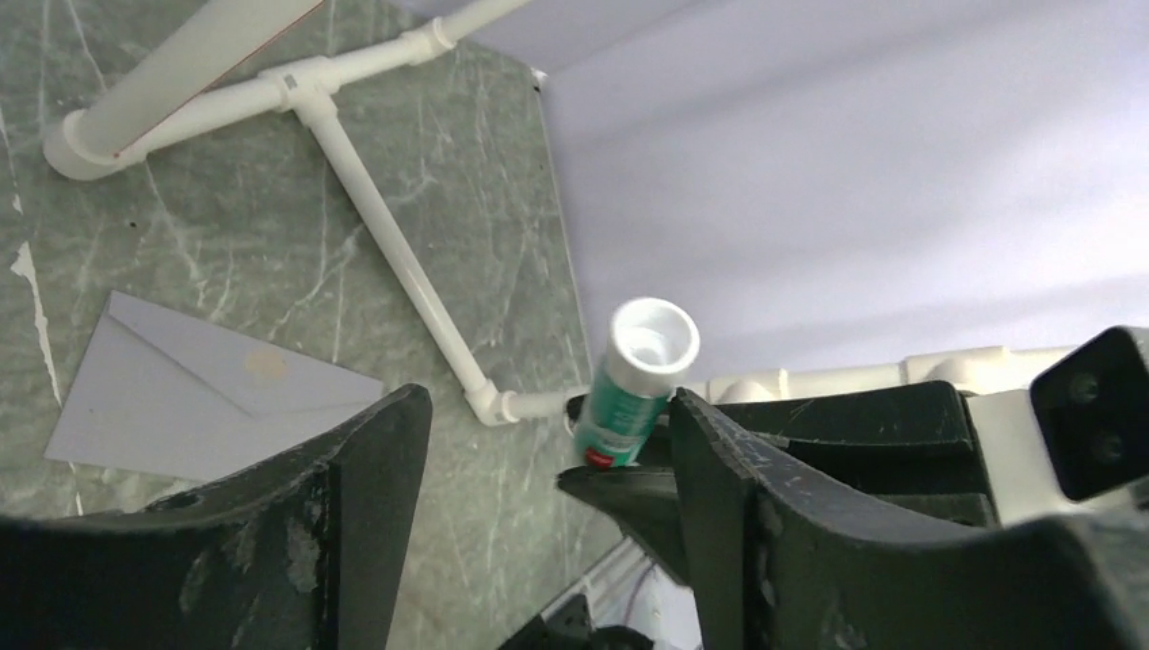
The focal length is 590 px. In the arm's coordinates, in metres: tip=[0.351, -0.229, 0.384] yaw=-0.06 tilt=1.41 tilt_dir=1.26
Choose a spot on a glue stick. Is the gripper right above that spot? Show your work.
Glue stick: pixel (652, 351)
Where the gripper would land: (549, 397)
Gap right in the image ≈ -0.002 m
Gap up in the image ≈ 0.006 m
Image right, in the arm's axes = (cos(yaw), sin(yaw)) = (cos(-0.06), sin(-0.06)) = (0.998, -0.060)
Image up, in the arm's axes = (-sin(yaw), cos(yaw)) = (0.060, 0.998)
Move = gap right × image right + gap up × image up = -0.002 × (0.998, -0.060) + 0.006 × (0.060, 0.998) = (-0.002, 0.006) m
Goal = tip + move = (0.351, -0.229) + (-0.002, 0.006) = (0.349, -0.223) m
Length of the move = √((-0.002)² + 0.006²) = 0.006 m
Lined up (within 0.02 m)? 0.006 < 0.02, so yes
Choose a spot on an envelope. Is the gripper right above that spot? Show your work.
Envelope: pixel (193, 398)
Where the gripper would land: (549, 397)
Gap right in the image ≈ 0.065 m (as if seen from straight overhead; perspective puts the point's pixel left of the landing spot)
Gap up in the image ≈ 0.066 m
Image right, in the arm's axes = (cos(yaw), sin(yaw)) = (cos(-0.06), sin(-0.06)) = (0.998, -0.060)
Image up, in the arm's axes = (-sin(yaw), cos(yaw)) = (0.060, 0.998)
Move = gap right × image right + gap up × image up = 0.065 × (0.998, -0.060) + 0.066 × (0.060, 0.998) = (0.069, 0.062) m
Goal = tip + move = (0.351, -0.229) + (0.069, 0.062) = (0.420, -0.167) m
Length of the move = √(0.069² + 0.062²) = 0.093 m
Lined up (within 0.02 m)? 0.093 ≥ 0.02, so no
